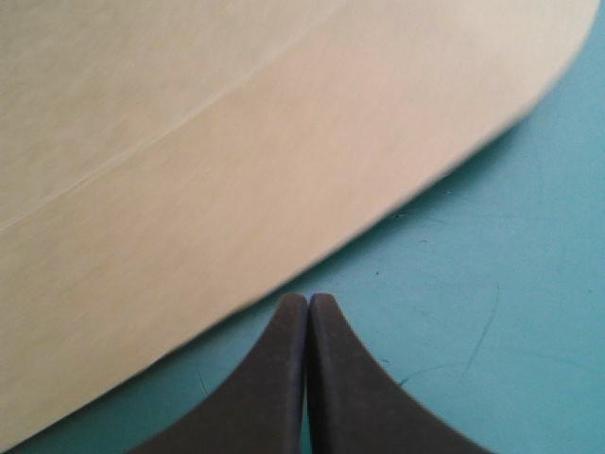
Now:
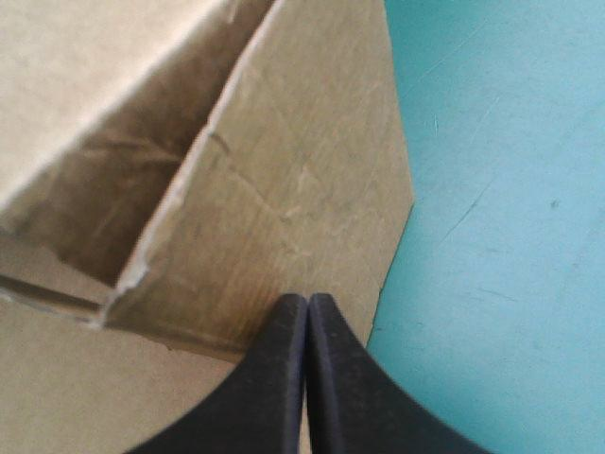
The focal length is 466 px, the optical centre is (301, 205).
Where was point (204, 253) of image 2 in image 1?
out of view
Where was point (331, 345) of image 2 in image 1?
on the gripper
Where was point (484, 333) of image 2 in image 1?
[434, 36]
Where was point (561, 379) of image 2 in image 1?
[497, 52]
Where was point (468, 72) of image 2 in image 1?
out of view
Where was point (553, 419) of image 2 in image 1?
[498, 77]
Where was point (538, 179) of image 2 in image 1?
out of view
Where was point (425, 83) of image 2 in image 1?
out of view
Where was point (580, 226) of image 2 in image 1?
out of view
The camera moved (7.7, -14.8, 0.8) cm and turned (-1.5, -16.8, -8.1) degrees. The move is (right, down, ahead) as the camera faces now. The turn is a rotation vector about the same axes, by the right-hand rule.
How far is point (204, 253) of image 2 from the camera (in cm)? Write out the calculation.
In image 1: out of view, so can't triangulate
Depth ~ 8.7 cm
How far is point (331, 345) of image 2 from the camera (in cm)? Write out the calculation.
In image 1: it moves with the camera, so can't triangulate
Depth ~ 9.2 cm
